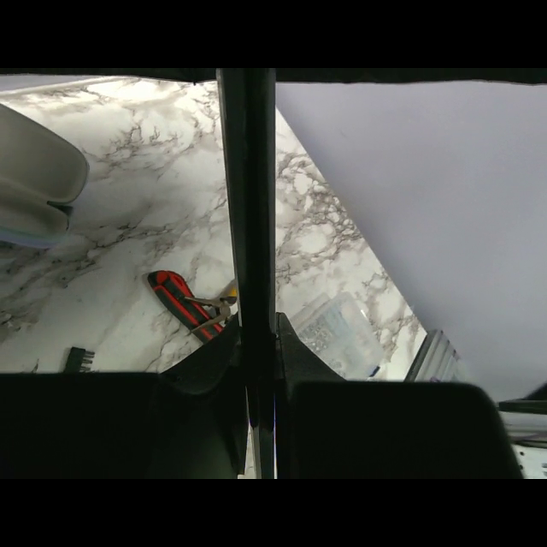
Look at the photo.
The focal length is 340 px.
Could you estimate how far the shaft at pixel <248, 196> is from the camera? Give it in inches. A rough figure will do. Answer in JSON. {"estimate_in": 3}
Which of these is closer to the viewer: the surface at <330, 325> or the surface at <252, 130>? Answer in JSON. {"estimate": "surface at <252, 130>"}
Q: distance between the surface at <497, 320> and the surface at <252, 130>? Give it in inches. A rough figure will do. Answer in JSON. {"estimate_in": 31}
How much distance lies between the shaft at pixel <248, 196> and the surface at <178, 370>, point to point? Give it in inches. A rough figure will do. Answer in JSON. {"estimate_in": 2}
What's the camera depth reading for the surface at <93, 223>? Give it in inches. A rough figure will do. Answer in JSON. {"estimate_in": 16}
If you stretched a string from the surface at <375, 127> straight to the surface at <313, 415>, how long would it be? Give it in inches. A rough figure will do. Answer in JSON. {"estimate_in": 27}
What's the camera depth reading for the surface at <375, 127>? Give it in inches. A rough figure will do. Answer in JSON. {"estimate_in": 25}
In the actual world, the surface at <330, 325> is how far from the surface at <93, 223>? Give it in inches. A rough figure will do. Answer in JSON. {"estimate_in": 16}
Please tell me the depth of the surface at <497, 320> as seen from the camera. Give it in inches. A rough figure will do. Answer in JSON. {"estimate_in": 27}
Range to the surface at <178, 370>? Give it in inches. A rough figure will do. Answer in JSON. {"estimate_in": 3}
